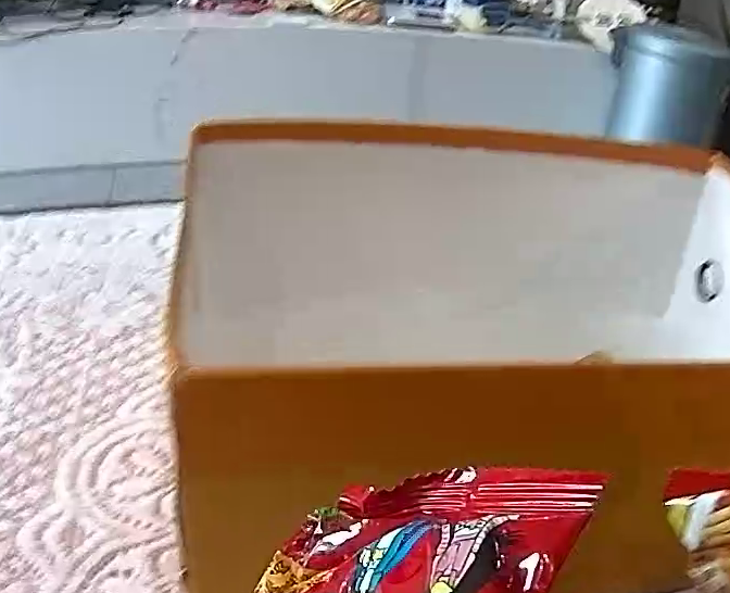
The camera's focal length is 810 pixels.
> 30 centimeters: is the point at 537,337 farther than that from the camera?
Yep
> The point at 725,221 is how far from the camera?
43.0 centimeters
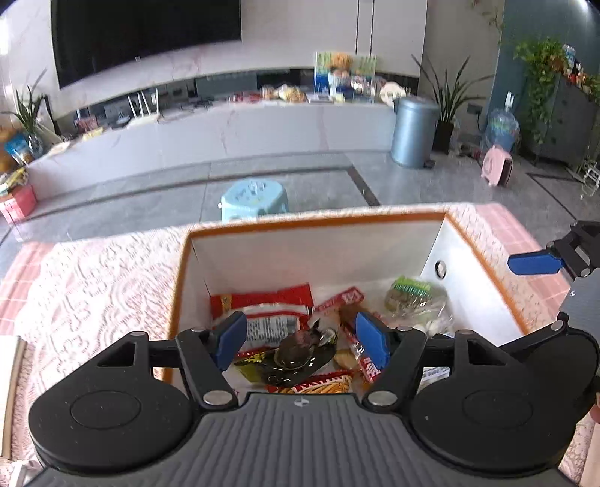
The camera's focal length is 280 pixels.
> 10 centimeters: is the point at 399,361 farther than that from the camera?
Nope
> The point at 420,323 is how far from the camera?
26.5 centimeters
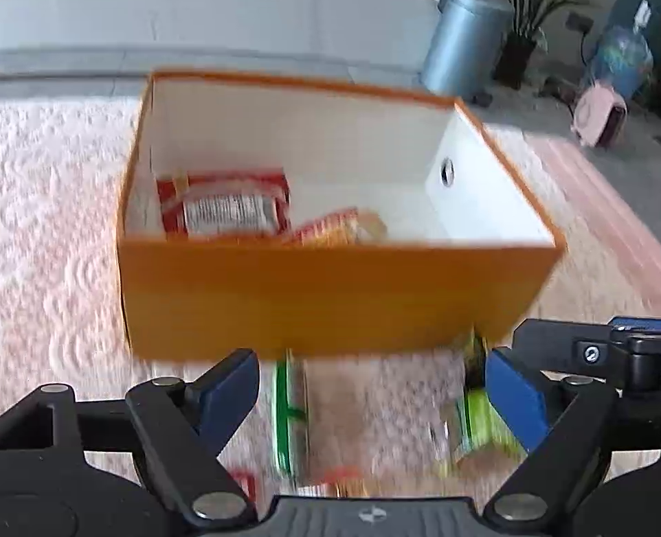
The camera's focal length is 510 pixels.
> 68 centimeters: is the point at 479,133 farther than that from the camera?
Nope
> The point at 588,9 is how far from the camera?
204.4 centimeters
